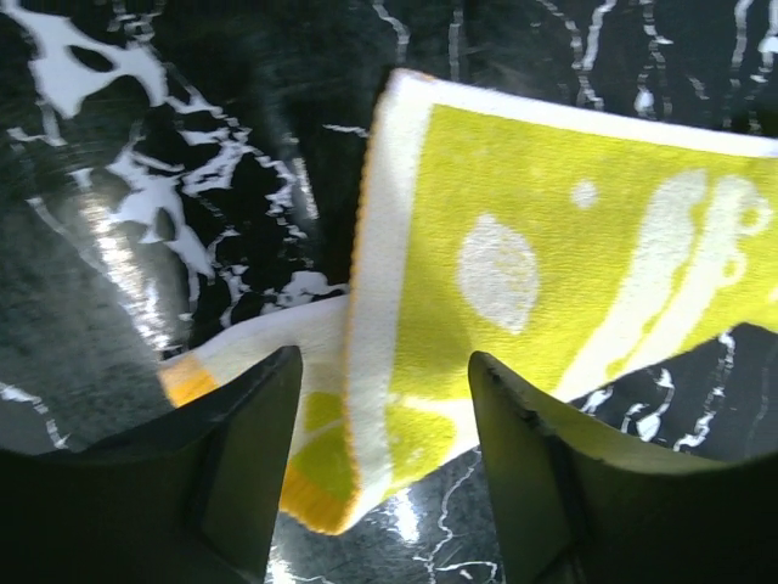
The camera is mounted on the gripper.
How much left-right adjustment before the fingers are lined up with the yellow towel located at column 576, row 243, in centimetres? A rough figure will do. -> 6 centimetres right
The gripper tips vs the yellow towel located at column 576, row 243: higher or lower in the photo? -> lower
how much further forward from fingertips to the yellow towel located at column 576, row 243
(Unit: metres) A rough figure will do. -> approximately 0.04 metres
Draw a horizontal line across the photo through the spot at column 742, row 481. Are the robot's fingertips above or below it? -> above
